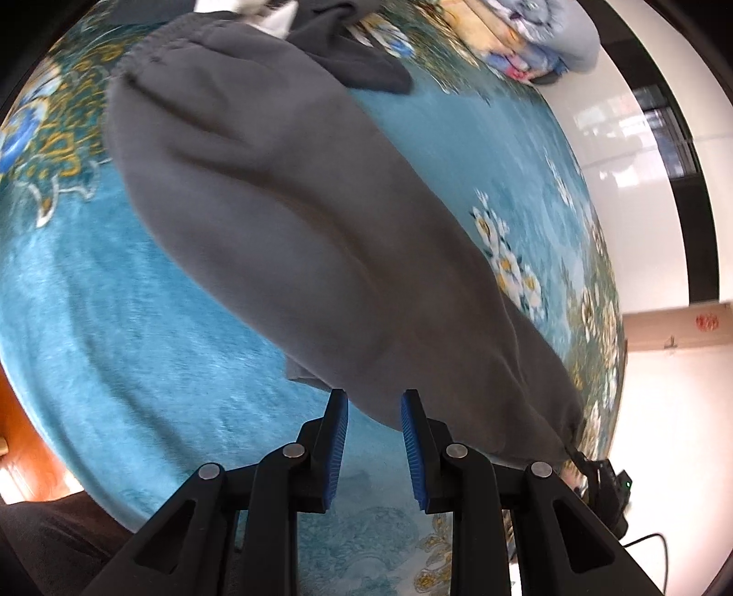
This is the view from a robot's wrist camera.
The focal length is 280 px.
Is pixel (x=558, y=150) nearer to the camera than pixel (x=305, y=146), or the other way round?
Pixel (x=305, y=146).
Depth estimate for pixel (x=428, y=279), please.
About 0.24 metres.
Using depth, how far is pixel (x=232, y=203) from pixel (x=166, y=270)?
About 0.06 metres.
